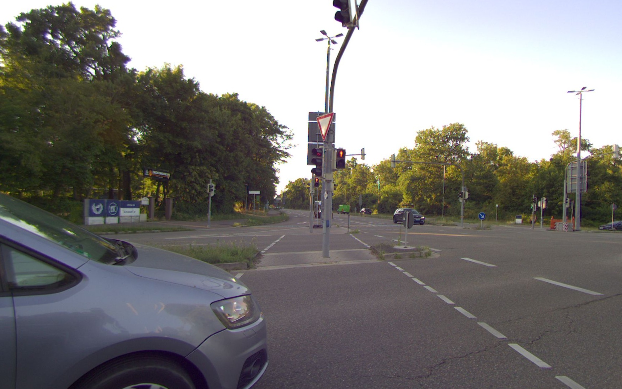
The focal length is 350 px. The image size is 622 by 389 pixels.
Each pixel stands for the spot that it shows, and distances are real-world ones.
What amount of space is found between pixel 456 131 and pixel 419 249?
2682 inches

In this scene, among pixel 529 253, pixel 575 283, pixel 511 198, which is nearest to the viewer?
pixel 575 283

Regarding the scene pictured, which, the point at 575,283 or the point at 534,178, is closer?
the point at 575,283

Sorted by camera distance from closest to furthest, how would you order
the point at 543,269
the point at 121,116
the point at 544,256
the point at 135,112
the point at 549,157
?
1. the point at 543,269
2. the point at 544,256
3. the point at 121,116
4. the point at 135,112
5. the point at 549,157

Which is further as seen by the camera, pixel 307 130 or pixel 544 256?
pixel 307 130

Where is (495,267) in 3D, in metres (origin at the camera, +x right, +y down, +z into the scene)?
(4.64, 1.76, 8.56)

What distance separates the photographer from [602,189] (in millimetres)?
57152

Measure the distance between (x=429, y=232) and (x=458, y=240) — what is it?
4363 millimetres

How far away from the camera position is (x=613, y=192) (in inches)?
2256

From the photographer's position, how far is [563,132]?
2949 inches

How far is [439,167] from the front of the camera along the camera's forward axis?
71548 millimetres

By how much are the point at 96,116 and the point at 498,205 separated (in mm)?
55292

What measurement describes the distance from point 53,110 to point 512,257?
28297 millimetres

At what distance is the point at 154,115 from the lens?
109 feet

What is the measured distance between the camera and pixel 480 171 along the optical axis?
72.0 meters

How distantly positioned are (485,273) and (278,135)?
60.0 meters

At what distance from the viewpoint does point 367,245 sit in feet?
40.4

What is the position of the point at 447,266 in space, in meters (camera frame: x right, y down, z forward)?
(3.35, 1.70, 8.39)

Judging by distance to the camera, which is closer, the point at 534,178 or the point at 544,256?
the point at 544,256

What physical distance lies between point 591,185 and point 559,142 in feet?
63.4

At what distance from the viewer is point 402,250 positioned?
34.3 ft

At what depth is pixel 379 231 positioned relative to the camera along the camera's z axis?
20047mm

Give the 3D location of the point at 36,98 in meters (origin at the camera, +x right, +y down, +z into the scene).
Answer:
(-18.11, -6.10, 24.13)
